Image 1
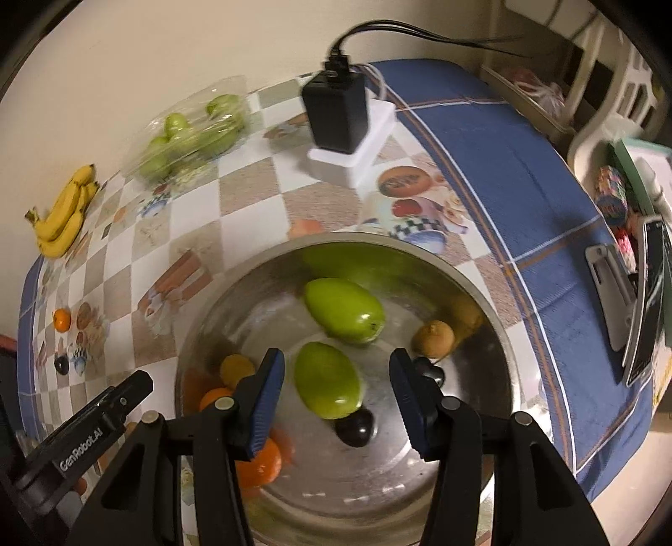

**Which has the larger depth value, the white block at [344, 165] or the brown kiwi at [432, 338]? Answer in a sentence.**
I think the white block.

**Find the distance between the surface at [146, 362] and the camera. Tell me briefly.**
Roughly 7.8 inches from the viewpoint.

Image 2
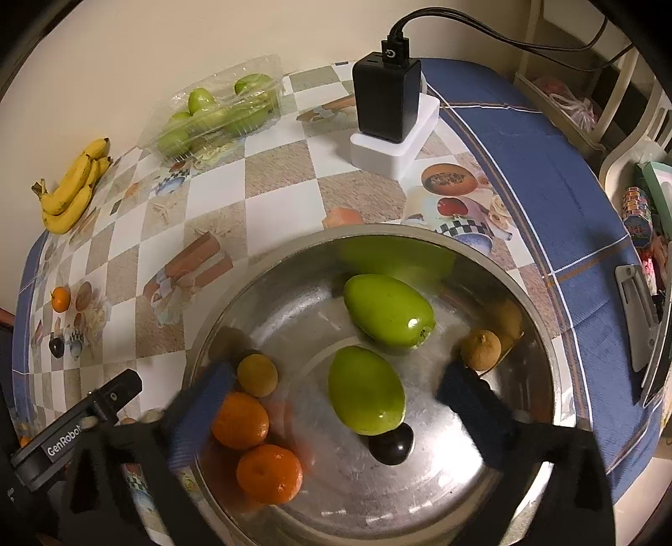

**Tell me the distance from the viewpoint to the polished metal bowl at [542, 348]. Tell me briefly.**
Looks like 4.5 inches.

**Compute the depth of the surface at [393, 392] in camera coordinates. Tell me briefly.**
Maybe 4.7 inches.

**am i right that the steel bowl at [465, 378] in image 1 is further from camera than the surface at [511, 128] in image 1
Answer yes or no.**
no

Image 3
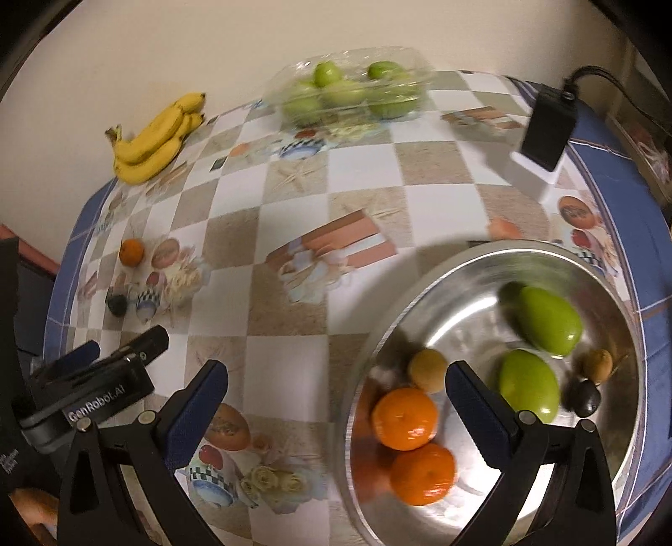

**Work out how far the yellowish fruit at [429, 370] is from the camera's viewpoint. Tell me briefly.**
Estimated at 5.4 inches.

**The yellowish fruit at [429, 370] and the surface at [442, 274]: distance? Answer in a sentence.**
They're about 2.2 inches apart.

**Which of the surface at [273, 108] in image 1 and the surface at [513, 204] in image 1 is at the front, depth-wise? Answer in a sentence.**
The surface at [513, 204] in image 1 is closer to the camera.

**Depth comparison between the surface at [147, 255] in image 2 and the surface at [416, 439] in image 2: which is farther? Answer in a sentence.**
The surface at [147, 255] in image 2 is deeper.

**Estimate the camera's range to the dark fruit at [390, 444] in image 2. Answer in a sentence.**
It's roughly 4.8 inches from the lens.

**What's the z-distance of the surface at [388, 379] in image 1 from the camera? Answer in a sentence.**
That's 6.7 inches.

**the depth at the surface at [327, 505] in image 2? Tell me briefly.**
Roughly 5.1 inches from the viewpoint.

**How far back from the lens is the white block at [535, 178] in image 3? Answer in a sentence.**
The camera is 6.1 inches from the white block at [535, 178] in image 3.

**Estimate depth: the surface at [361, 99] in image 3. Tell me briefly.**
Close to 8.3 inches.

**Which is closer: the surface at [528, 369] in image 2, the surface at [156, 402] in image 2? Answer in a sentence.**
The surface at [528, 369] in image 2 is nearer the lens.

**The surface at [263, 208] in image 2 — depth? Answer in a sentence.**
The surface at [263, 208] in image 2 sits about 8.1 inches away.

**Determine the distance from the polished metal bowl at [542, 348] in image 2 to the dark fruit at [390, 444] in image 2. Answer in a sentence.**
That's roughly 4.2 inches.

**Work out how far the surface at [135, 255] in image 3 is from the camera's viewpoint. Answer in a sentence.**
Its depth is about 9.8 inches.

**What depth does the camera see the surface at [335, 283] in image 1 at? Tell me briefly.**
Depth: 6.6 inches.

